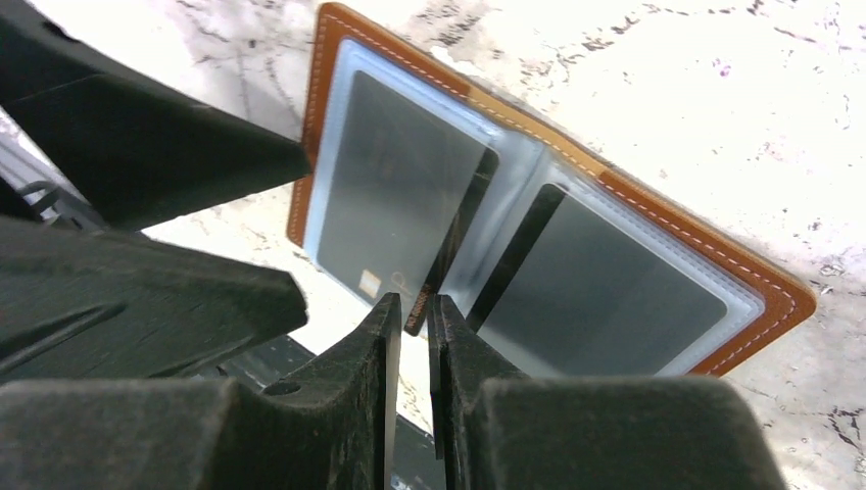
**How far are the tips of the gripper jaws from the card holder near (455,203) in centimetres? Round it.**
Approximately 4 centimeters.

